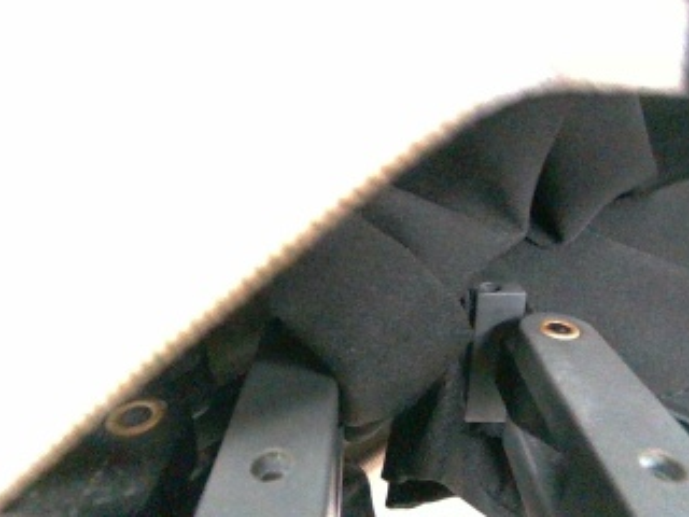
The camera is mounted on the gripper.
how far away is the spot at pixel <528, 382> from the camera in this shot
In millimeters, please. Digits only.
67
Report the depth value at the spot at pixel <451, 246>. In millimeters, please. Digits only.
84
What's the camera depth reading for the spot at pixel <328, 347> (millimeters)? Digits only.
69
distance camera the spot at pixel <431, 179>
In millimeters, please. Digits only.
86
the depth at the spot at pixel <567, 382> (millimeters)? Digits only.
59
Depth reading at the spot at pixel <345, 253> (millimeters)? Digits only.
72
Tell me the distance between the camera and the spot at pixel <364, 371>. In millimeters, please. Digits only.
69
